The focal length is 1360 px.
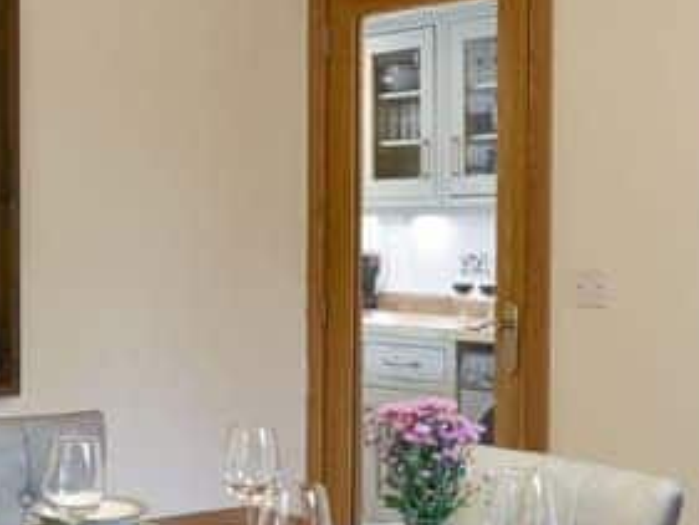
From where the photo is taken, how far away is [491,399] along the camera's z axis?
3844 mm

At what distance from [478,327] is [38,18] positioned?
4.94 ft

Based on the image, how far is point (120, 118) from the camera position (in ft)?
12.8

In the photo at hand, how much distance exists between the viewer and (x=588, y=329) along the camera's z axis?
3.57m

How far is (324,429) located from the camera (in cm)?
432

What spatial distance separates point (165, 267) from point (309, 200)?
0.58m

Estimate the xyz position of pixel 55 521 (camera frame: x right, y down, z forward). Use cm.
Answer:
(-50, 44, 229)

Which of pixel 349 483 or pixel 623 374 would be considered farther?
pixel 349 483

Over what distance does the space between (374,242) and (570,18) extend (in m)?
0.98

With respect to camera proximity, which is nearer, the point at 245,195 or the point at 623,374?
the point at 623,374

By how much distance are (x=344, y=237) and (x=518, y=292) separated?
74cm

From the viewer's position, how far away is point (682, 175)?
11.0ft

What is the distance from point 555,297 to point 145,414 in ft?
4.03

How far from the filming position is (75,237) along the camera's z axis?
3.80m

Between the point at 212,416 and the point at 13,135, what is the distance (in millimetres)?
1071

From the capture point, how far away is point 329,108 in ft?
14.1

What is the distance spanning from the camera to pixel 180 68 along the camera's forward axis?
402 centimetres

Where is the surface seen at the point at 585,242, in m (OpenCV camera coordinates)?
(0.60, -0.05, 3.58)

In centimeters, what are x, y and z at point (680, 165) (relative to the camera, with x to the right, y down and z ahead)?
(79, -23, 337)

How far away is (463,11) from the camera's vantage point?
388 centimetres
